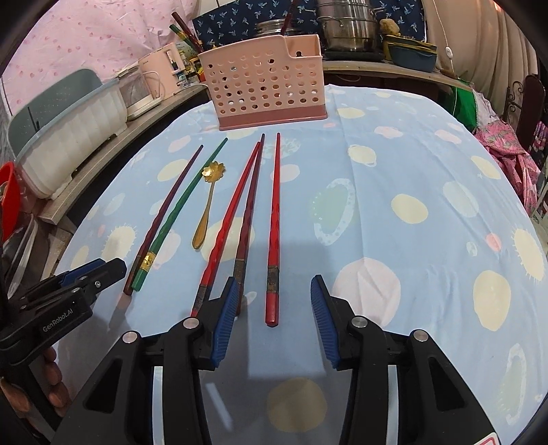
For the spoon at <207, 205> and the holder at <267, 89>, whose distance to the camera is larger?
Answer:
The holder.
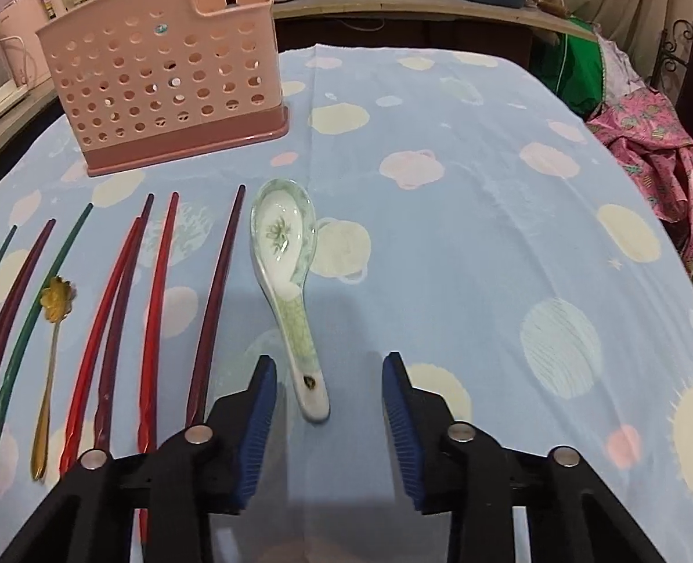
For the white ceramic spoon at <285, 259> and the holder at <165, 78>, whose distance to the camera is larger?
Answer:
The holder.
